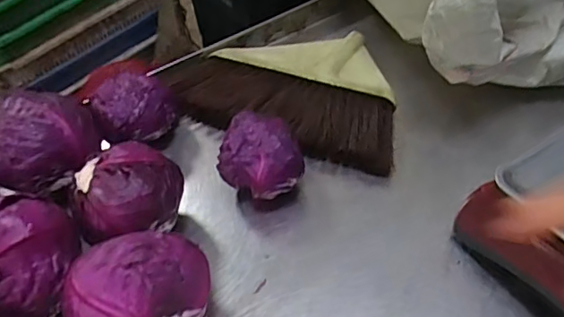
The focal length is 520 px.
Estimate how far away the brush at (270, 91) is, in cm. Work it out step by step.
Edge pixels: (157, 75), (392, 140)
True span across the line of sight ≈ 32.5 cm
Span in the image = √((392 − 157)² + (140 − 75)²) = 244 px
Depth = focal length × true span / span in the image = 520 × 32.5 / 244 = 69.3 cm
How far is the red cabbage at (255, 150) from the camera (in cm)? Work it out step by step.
Edge pixels: (260, 113), (260, 199)
True span across the line of sight ≈ 9.7 cm
Span in the image = 199 − 113 = 86 px
Depth = focal length × true span / span in the image = 520 × 9.7 / 86 = 58.7 cm
